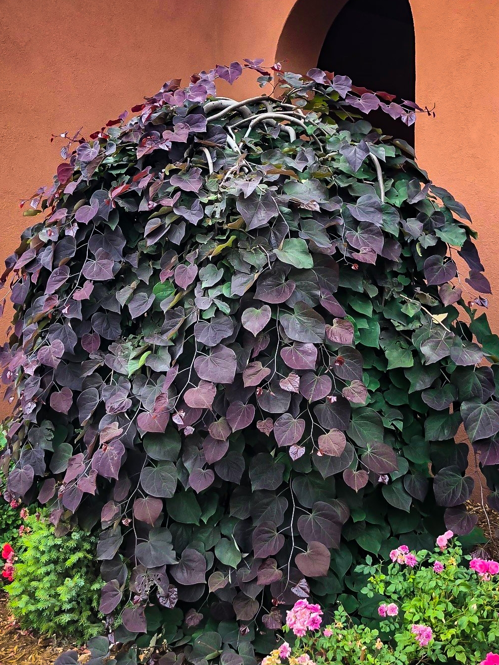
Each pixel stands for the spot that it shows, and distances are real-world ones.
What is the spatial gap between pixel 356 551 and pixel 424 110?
137 centimetres

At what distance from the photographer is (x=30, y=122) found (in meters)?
3.89

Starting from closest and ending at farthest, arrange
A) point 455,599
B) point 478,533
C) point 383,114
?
point 455,599
point 478,533
point 383,114

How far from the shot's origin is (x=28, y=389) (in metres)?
2.11

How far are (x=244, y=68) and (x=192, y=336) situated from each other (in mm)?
2835

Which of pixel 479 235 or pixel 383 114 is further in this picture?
pixel 383 114

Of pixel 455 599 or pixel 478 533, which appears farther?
pixel 478 533

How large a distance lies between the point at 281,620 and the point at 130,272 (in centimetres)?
109

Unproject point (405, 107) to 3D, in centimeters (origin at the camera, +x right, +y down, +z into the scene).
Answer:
(53, -75, 238)

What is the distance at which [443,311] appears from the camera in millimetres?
1956

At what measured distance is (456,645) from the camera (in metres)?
1.53

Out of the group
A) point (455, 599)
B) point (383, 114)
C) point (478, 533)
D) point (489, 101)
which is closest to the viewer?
point (455, 599)

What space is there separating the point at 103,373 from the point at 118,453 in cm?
44

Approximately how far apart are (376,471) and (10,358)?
134cm

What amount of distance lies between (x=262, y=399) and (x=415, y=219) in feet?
2.42

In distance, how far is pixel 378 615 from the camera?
1831mm

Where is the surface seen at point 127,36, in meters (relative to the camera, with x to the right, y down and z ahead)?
(-0.70, -1.71, 4.16)

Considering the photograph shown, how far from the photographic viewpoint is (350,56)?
6.80 metres

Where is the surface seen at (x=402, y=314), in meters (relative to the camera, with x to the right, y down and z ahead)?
(0.43, -0.05, 1.97)

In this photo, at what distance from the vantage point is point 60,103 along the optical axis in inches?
156

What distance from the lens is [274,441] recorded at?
184 cm

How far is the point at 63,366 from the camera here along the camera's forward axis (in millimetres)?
2152

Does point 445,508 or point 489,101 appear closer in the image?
point 445,508
